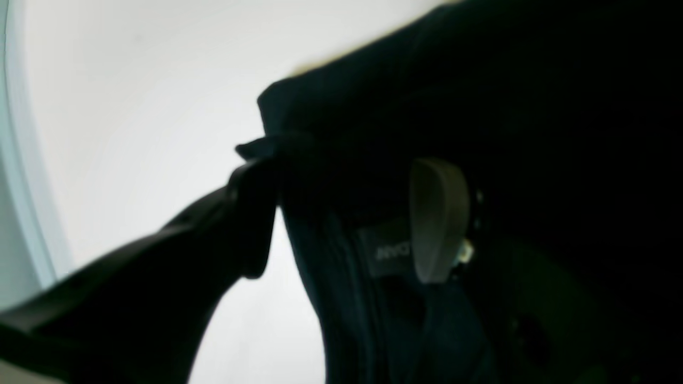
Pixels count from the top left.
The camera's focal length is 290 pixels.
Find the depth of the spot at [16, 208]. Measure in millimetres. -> I'd estimate 311 mm.
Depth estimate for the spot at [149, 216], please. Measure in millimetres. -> I'd say 218 mm.
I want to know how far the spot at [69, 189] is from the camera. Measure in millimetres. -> It's roughly 255 mm from the lens.
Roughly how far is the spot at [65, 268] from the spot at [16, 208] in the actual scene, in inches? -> Straight line: 3.4 in.
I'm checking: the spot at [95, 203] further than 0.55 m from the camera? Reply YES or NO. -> NO
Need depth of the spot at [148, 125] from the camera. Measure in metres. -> 0.188 m.
